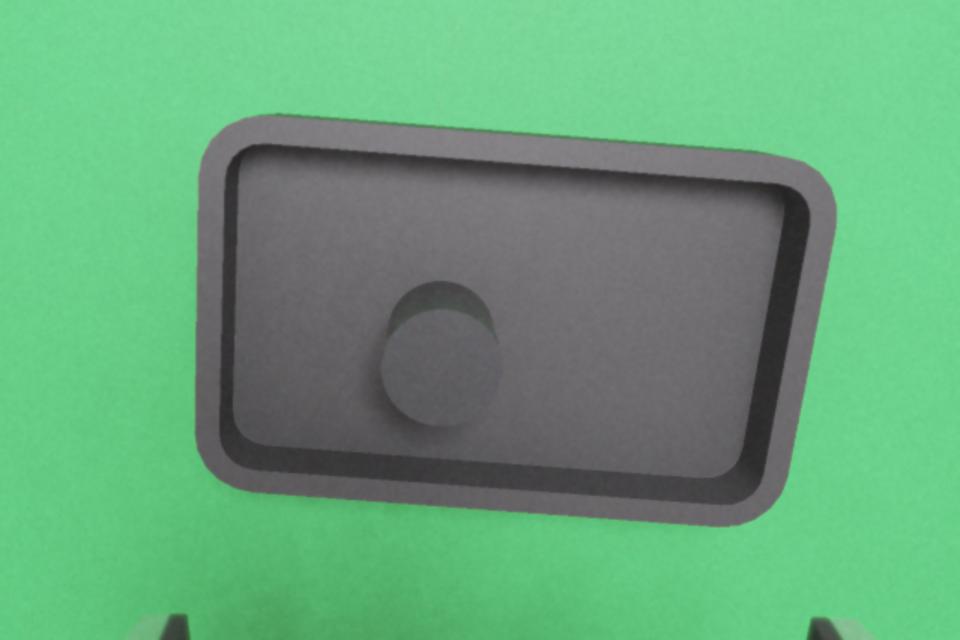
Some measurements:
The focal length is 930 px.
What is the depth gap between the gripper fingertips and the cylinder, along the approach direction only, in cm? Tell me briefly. Close to 8.5 cm.
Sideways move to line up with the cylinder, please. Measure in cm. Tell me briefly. Something like 0.7 cm to the left.
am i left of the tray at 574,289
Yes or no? yes
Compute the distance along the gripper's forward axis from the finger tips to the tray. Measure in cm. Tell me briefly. 11.7 cm in the pointing direction.
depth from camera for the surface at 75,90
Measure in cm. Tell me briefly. It's roughly 22.6 cm from the lens.
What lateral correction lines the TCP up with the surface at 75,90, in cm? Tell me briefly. Approximately 9.6 cm to the left.
